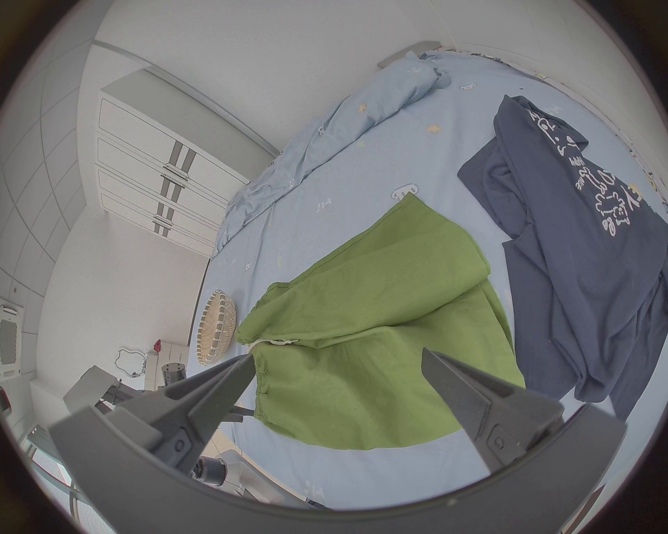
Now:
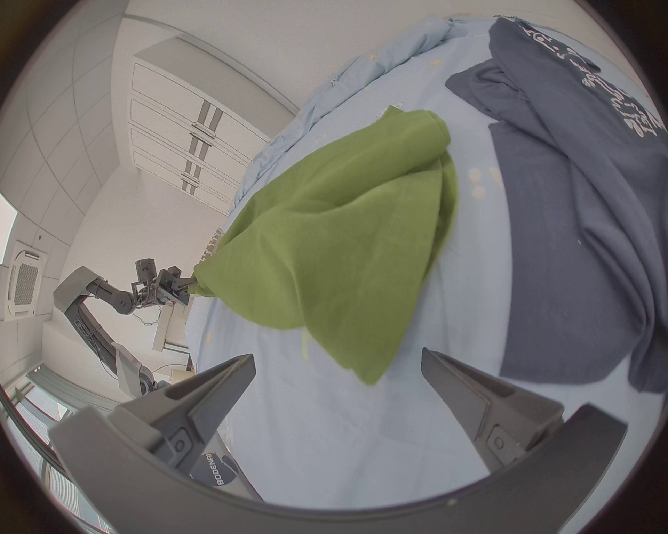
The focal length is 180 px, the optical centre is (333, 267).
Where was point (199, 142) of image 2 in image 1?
[171, 184]
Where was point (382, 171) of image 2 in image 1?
[441, 302]
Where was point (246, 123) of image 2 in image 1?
[222, 165]
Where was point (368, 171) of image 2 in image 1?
[432, 303]
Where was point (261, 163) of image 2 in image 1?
[247, 211]
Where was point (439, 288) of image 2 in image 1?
hidden
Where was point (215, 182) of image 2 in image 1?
[190, 224]
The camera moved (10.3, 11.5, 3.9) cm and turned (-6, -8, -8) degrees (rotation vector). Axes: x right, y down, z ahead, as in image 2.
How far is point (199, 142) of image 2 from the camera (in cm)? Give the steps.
Match in image 1: (171, 184)
Lens distortion: too large to triangulate
Depth by eye ≈ 117.5 cm
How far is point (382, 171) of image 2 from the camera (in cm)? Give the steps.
Match in image 1: (441, 302)
Lens distortion: too large to triangulate
Depth by eye ≈ 12.9 cm
